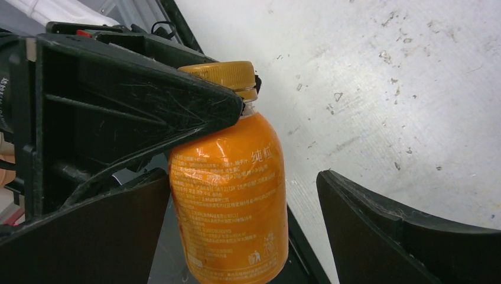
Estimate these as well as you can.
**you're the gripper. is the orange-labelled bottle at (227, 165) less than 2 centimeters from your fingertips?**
no

